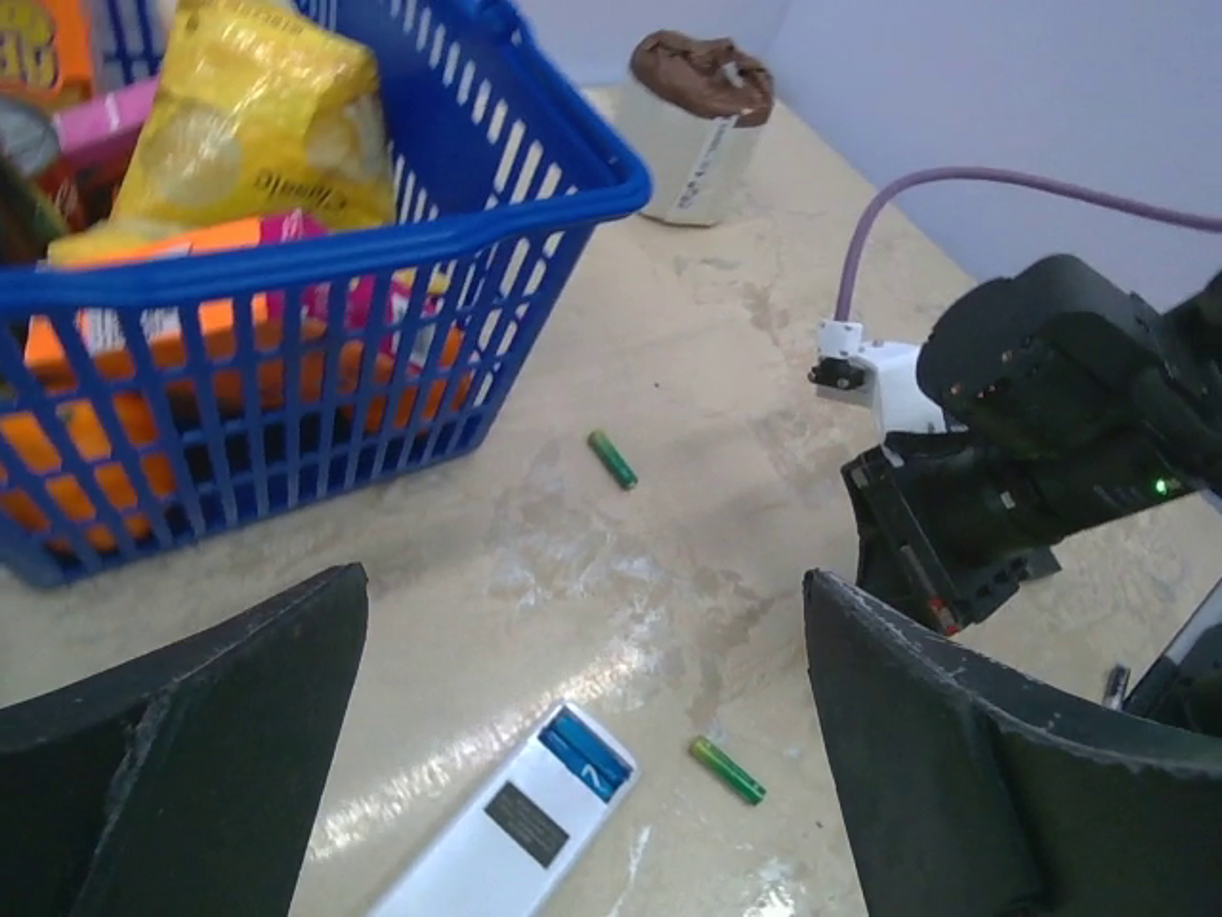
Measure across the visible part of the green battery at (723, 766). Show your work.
Real span ≈ 4.2 cm
Endpoints: (694, 742), (761, 799)
Span in pixels = sqrt((761 - 694)^2 + (799 - 742)^2) = 88 px
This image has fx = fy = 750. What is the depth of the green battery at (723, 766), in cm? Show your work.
Distance = focal length * real span / span in pixels = 750 * 4.2 / 88 = 35.8 cm
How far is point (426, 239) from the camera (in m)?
0.239
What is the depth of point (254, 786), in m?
0.102
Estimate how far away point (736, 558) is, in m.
0.463
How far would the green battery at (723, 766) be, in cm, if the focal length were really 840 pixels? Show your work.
Distance = focal length * real span / span in pixels = 840 * 4.2 / 88 = 40.1 cm
